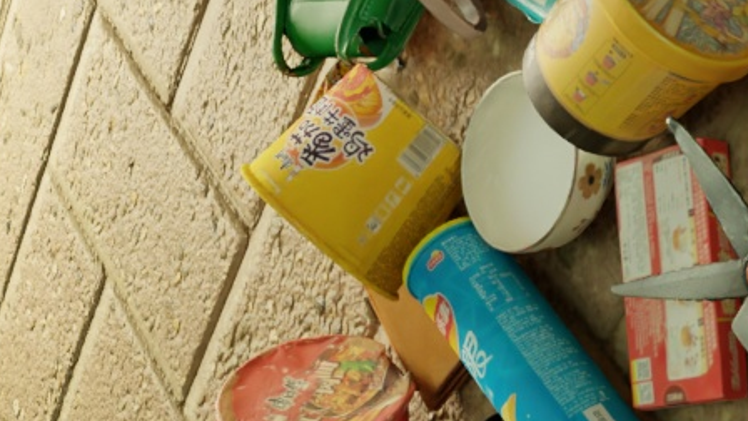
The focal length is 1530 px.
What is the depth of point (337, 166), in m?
0.977
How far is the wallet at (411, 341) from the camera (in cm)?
109.2
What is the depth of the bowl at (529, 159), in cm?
96.7
